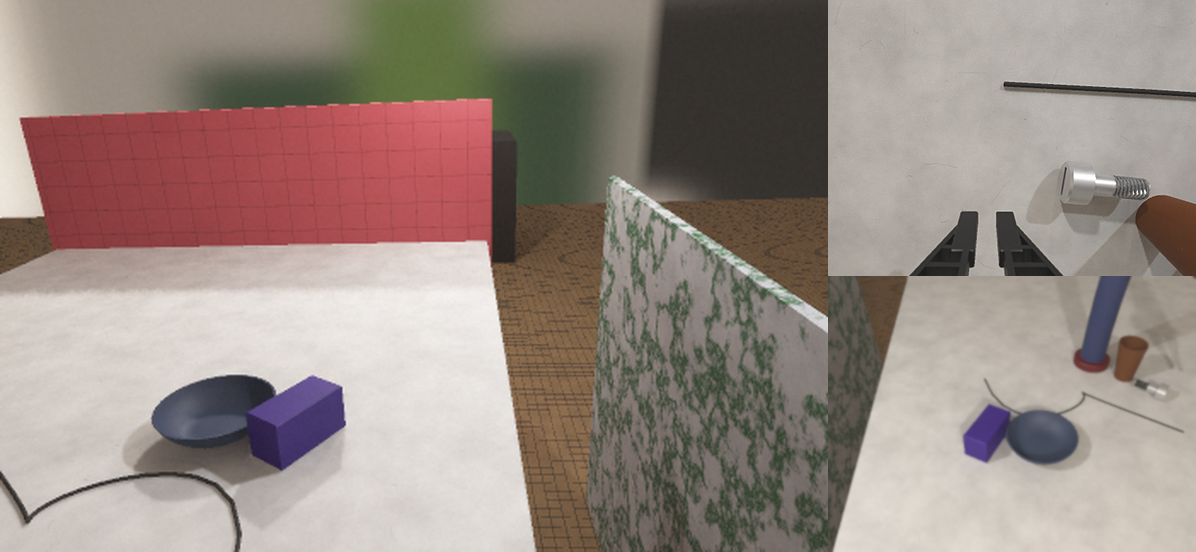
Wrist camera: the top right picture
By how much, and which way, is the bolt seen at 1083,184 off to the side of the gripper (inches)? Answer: For the bolt seen at 1083,184: 3.0 in right.
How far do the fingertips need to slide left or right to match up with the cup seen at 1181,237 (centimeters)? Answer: Looks like 14.3 cm right.
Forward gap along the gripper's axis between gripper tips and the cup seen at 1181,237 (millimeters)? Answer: Around 28 mm forward.
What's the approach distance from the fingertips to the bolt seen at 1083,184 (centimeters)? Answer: 5.3 cm.
